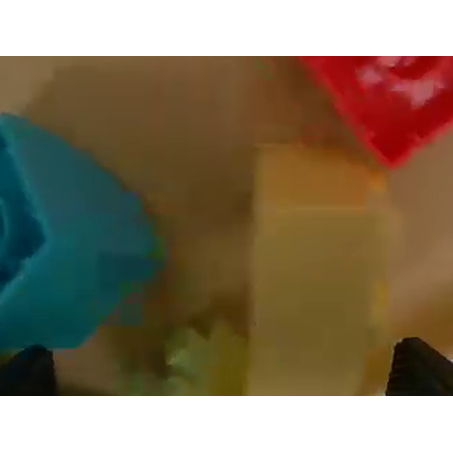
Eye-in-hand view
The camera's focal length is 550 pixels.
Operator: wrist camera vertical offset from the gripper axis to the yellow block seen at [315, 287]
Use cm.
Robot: 1.7cm up
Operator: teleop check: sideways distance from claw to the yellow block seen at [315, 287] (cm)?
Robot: 1.5cm right
